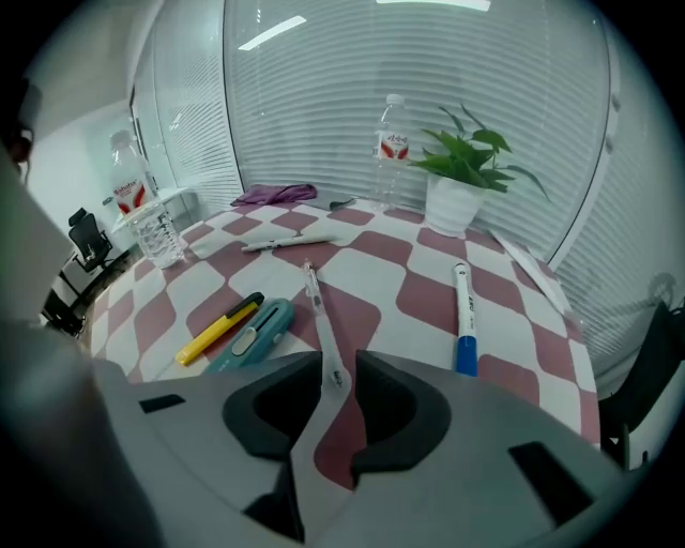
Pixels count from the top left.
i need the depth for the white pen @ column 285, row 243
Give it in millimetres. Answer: 226 millimeters.
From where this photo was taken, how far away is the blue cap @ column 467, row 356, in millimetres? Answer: 97 millimeters.
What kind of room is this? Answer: an office with glass partitions and blinds
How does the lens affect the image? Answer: The wide fisheye lens curves the scene and leaves dark corners.
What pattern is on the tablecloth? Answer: wavy reddish and white checks
